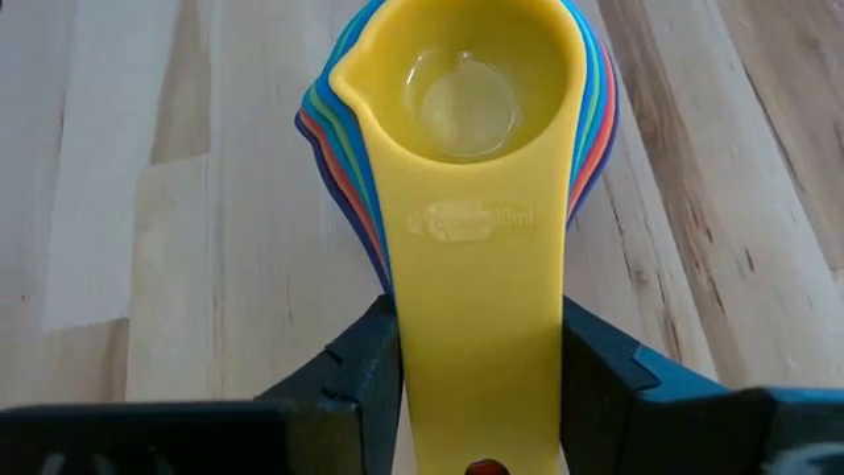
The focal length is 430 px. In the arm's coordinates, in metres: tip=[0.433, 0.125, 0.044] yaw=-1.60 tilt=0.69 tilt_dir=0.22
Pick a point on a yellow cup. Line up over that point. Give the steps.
Yellow cup: pixel (458, 78)
Where the gripper would land: (470, 312)
Offset right in the picture ≈ 0.000 m
Offset up in the picture ≈ 0.058 m
Picture right, in the arm's axes = (cos(yaw), sin(yaw)) = (cos(-1.60), sin(-1.60)) = (-0.029, -1.000)
Picture up, in the arm's axes = (-sin(yaw), cos(yaw)) = (1.000, -0.029)
Move = offset right * picture right + offset up * picture up = 0.000 * (-0.029, -1.000) + 0.058 * (1.000, -0.029) = (0.058, -0.002) m
Target = tip + move = (0.433, 0.125) + (0.058, -0.002) = (0.491, 0.123) m
Distance to move = sqrt(0.058^2 + (-0.002)^2) = 0.058 m
Lined up to begin with (within 0.02 m)? 0.058 >= 0.02, so no
